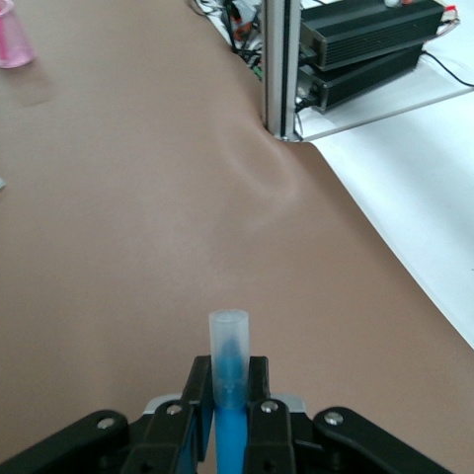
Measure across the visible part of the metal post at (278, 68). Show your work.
Actual size ≈ 4.9 cm
Opposite edges: (263, 68), (297, 70)
Size in the image = √((297 - 263)² + (70 - 68)²) = 34 px
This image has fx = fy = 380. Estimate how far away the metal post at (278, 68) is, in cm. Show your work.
Distance = focal length × actual size / size in the image = 380 × 4.9 / 34 = 54.8 cm
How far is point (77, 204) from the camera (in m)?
0.551
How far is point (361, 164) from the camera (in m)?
0.597
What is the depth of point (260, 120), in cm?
64.5
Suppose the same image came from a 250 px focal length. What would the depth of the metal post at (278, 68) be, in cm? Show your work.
Distance = focal length × actual size / size in the image = 250 × 4.9 / 34 = 36.0 cm
